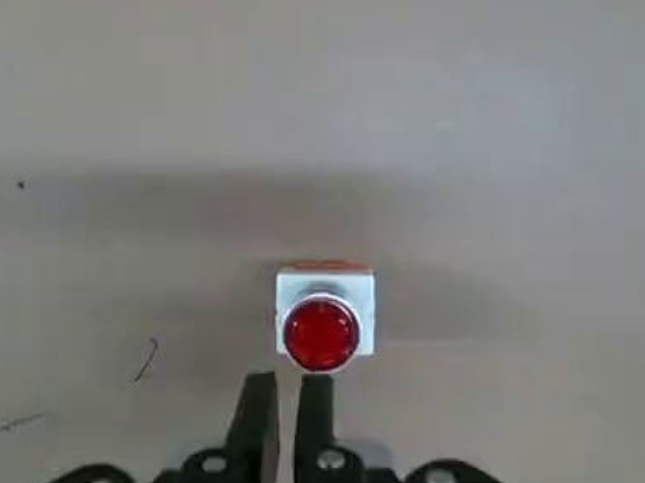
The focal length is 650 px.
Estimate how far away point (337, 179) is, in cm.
29.2
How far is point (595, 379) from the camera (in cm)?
28.9
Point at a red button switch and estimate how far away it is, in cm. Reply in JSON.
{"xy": [322, 327], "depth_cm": 21.4}
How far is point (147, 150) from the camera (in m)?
0.295
